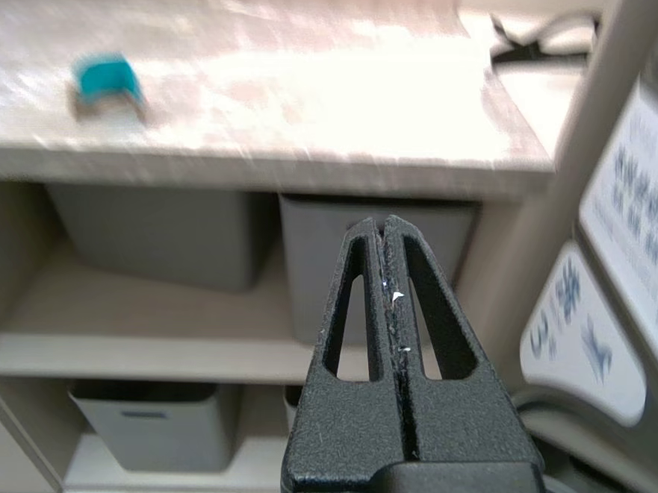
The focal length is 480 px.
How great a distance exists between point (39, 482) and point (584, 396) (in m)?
1.038

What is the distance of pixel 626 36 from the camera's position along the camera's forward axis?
0.325 meters

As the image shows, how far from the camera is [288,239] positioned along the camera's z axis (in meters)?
0.633

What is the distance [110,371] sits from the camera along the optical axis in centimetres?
74.9

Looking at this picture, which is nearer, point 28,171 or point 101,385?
point 28,171

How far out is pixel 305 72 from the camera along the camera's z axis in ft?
1.899

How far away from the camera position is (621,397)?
0.306m

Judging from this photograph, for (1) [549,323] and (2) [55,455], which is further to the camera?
(2) [55,455]

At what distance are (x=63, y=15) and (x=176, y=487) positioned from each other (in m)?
0.901

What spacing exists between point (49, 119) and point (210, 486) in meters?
0.837

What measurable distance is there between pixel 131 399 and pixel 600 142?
823mm

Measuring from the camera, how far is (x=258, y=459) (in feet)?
3.479

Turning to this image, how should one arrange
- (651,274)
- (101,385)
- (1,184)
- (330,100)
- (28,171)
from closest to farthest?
(651,274) → (28,171) → (330,100) → (1,184) → (101,385)

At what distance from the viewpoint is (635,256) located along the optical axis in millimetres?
296

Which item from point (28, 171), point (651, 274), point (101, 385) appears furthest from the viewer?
point (101, 385)

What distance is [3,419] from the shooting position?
81.4cm

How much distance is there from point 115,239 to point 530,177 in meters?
0.677

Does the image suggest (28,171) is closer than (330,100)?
Yes

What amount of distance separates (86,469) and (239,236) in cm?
65.3

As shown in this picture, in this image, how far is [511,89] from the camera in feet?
1.860

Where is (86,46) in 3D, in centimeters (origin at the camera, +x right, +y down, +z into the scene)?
(-30.8, -25.5, 62.0)

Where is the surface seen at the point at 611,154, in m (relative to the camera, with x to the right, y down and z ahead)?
(0.196, -0.064, 0.328)

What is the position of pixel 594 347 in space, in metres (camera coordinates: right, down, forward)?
(0.189, 0.071, 0.336)
